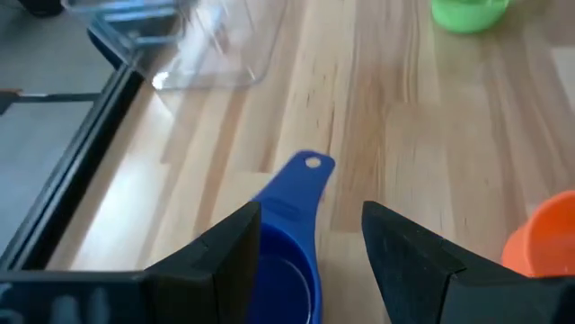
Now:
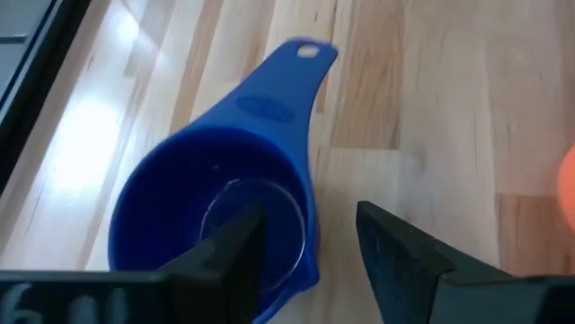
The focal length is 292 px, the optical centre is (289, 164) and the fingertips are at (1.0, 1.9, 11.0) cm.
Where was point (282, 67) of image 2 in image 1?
[293, 176]
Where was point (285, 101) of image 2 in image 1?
[296, 203]
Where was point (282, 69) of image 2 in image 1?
[293, 178]
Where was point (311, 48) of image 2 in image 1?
[314, 159]
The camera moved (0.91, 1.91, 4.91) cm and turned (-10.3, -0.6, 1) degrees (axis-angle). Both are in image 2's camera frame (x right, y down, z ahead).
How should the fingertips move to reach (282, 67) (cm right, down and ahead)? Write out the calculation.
Match in image 1: (293, 176)
Lens distortion: small
Corrected for the turn = (293, 176) rotated by (10.3, 0.6, -1) degrees = (296, 123)
Shift in y = 123 - 67 = 56 px
Pixels from centre = 123 - 164 = -41 px
Depth = (focal length * move down - pixels from centre * move ahead) / shift = (292 * 1.91 - (-41) * 4.91) / 56 = (557.72 - (-201.31)) / 56 = 759.03 / 56 = 13.6 cm
Right of the camera = (x - centre x) * depth / focal length = (282 - 289) * 13.6 / 292 = -0.3 cm
Down from the camera = (y - centre y) * depth / focal length = (67 - 164) * 13.6 / 292 = -4.5 cm
Offset = (right, down, depth) - fingertips = (-0.3, -4.5, 13.6) - (1.0, 1.9, 11.0) = (-1.3, -6.4, 2.6) cm
Between the fingers? no
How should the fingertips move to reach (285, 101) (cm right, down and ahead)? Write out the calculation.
Match in image 1: (296, 203)
Lens distortion: small
Corrected for the turn = (296, 203) rotated by (10.3, 0.6, -1) degrees = (299, 150)
Shift in y = 150 - 101 = 49 px
Pixels from centre = 150 - 164 = -14 px
Depth = (focal length * move down - pixels from centre * move ahead) / shift = (292 * 1.91 - (-14) * 4.91) / 49 = (557.72 - (-68.74)) / 49 = 626.46 / 49 = 12.8 cm
Right of the camera = (x - centre x) * depth / focal length = (285 - 289) * 12.8 / 292 = -0.2 cm
Down from the camera = (y - centre y) * depth / focal length = (101 - 164) * 12.8 / 292 = -2.8 cm
Offset = (right, down, depth) - fingertips = (-0.2, -2.8, 12.8) - (1.0, 1.9, 11.0) = (-1.2, -4.7, 1.8) cm
Between the fingers? no
